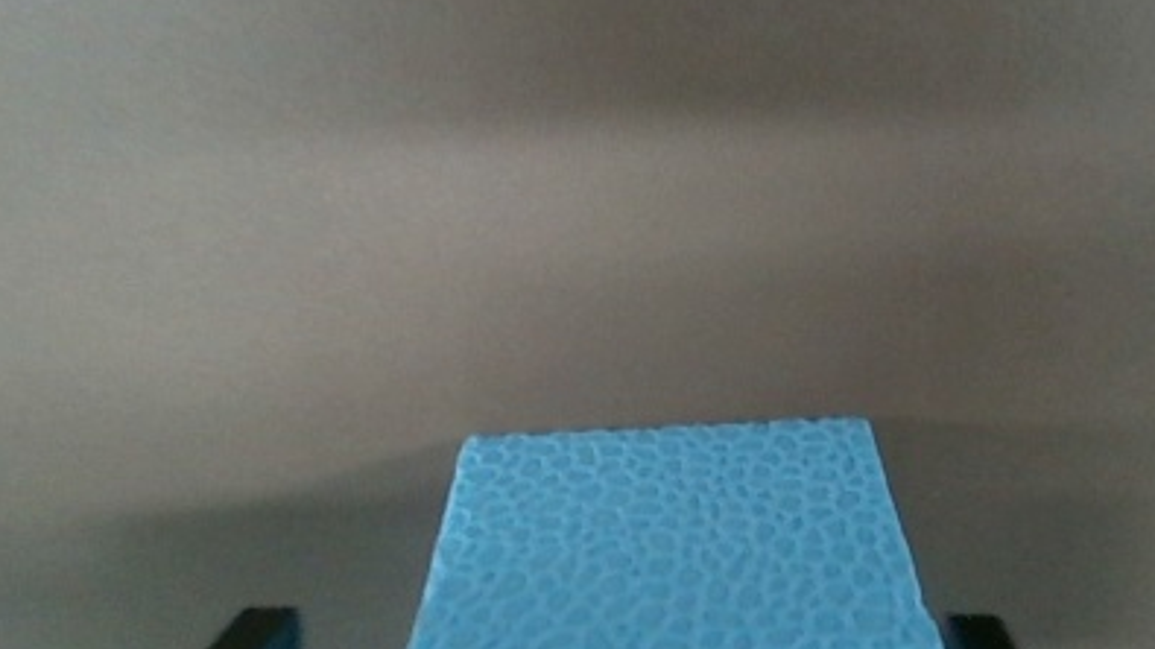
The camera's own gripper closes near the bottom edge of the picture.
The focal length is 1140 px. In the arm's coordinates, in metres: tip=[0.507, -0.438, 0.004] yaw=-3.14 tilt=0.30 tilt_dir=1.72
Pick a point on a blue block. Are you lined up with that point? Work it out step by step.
Blue block: pixel (671, 635)
Spot straight below the gripper: (625, 579)
Gap right in the picture ≈ 0.006 m
Gap up in the picture ≈ 0.024 m, after correcting for the viewing angle (in raw pixels, the point is below the landing spot)
Picture right, in the arm's axes = (cos(yaw), sin(yaw)) = (cos(-3.14), sin(-3.14)) = (-1.000, -0.002)
Picture up, in the arm's axes = (-sin(yaw), cos(yaw)) = (0.002, -1.000)
Move = gap right × picture right + gap up × picture up = 0.006 × (-1.000, -0.002) + 0.024 × (0.002, -1.000) = (-0.006, -0.024) m
Goal = tip + move = (0.507, -0.438) + (-0.006, -0.024) = (0.501, -0.462) m
Length of the move = √((-0.006)² + (-0.024)²) = 0.025 m
Lined up (within 0.02 m)? 0.025 ≥ 0.02, so no
